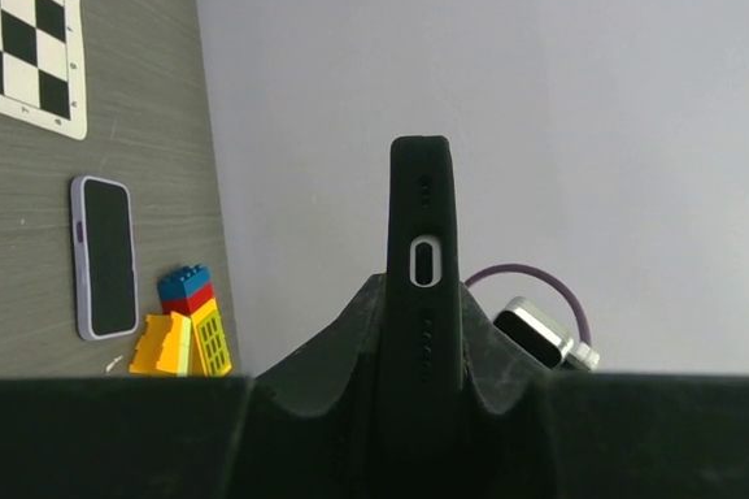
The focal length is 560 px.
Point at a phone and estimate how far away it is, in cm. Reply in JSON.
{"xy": [107, 285], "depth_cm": 52.7}
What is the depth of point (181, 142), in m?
0.731
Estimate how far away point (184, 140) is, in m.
0.742
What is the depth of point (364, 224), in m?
0.842
